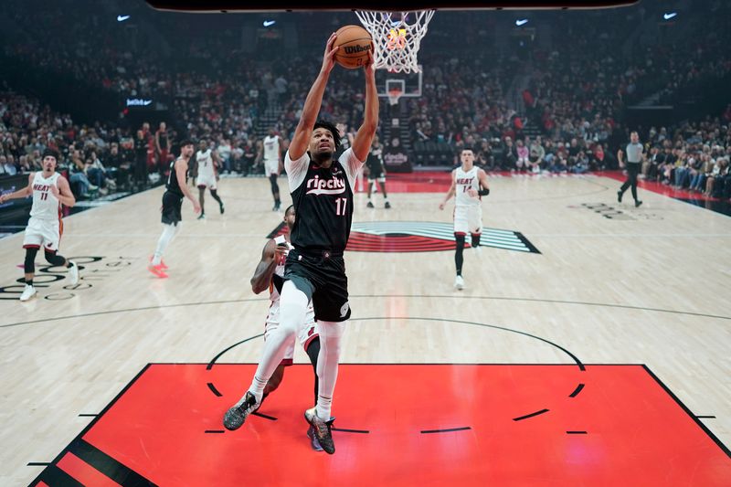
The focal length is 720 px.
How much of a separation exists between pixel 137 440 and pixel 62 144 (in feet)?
54.1

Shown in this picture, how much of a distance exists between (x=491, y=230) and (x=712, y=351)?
6.71m

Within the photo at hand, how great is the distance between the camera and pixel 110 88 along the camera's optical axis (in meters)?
25.4

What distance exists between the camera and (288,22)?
103 ft

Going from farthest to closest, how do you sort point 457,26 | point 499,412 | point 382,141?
point 457,26 > point 382,141 > point 499,412

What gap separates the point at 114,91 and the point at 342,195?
76.2ft

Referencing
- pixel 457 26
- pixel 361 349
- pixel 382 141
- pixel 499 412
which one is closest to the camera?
pixel 499 412

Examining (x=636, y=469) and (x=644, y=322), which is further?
(x=644, y=322)

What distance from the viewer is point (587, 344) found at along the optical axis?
659cm

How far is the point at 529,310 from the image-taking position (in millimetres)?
7805

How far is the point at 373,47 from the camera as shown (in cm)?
406

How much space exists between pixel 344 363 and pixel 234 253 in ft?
17.3

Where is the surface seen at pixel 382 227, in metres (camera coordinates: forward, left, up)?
(13.23, -0.31, 0.30)

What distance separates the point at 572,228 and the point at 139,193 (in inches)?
436

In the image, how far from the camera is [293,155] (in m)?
4.09

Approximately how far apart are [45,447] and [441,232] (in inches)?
353

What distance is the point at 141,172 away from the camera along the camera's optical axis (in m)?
20.4

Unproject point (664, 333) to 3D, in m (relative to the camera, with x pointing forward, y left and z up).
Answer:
(6.93, -2.89, -0.87)

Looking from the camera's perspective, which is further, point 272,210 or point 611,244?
point 272,210

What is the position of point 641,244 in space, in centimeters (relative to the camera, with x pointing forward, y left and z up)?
(1156, -446, -1)

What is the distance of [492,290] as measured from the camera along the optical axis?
28.5ft

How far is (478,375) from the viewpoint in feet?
18.8

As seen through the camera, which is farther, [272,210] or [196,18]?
[196,18]
